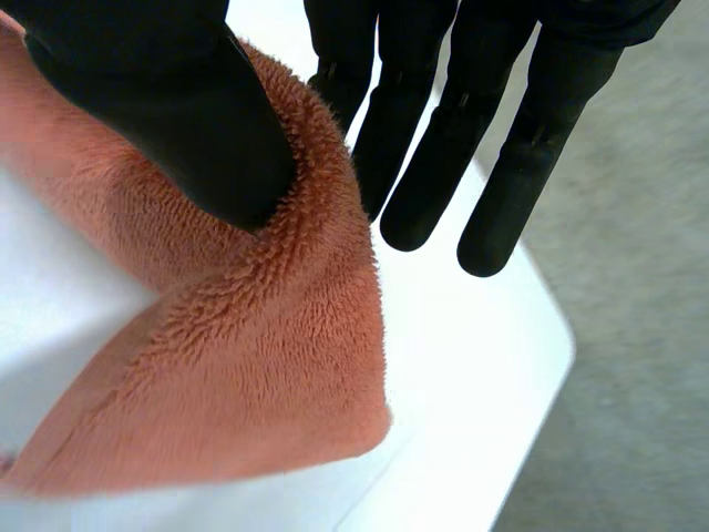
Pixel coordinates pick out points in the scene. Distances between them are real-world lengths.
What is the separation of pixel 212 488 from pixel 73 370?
11.2 centimetres

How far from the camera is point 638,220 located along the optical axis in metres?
0.58

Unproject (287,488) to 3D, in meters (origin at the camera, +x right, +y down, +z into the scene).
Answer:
(-0.045, 0.161, 0.309)

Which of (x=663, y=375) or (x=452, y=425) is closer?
(x=452, y=425)

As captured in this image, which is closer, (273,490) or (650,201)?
(273,490)

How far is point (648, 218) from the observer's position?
57.7 centimetres

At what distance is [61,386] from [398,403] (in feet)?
0.88

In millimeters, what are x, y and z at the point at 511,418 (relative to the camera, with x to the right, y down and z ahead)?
(186, 181, 503)

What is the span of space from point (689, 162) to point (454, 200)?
28.4 centimetres

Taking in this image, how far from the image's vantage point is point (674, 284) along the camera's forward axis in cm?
58.4

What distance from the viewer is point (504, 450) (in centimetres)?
47.4

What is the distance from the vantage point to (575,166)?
610 millimetres

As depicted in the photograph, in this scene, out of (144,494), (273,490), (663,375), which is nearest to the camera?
(144,494)

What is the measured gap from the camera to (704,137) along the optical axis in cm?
51.3

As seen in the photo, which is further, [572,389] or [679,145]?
[572,389]

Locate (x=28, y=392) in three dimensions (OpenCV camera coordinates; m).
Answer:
(-0.177, 0.071, 0.237)

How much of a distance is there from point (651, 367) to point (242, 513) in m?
0.63

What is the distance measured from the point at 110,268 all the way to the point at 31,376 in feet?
0.25

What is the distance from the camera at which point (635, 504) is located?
73.1 cm

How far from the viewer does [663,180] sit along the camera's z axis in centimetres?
55.2

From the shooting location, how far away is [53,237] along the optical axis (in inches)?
10.69

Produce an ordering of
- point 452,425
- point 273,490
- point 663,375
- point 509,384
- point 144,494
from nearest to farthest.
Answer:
point 144,494 < point 273,490 < point 452,425 < point 509,384 < point 663,375

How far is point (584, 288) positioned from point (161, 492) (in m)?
0.62
